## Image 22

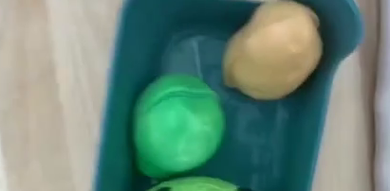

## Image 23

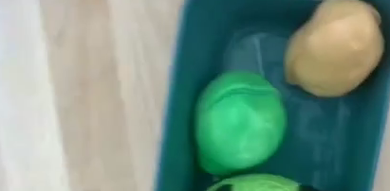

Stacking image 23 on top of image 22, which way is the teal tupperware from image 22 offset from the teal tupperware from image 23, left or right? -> left
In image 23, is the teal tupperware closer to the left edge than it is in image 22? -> no
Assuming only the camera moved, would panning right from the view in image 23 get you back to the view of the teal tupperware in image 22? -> yes
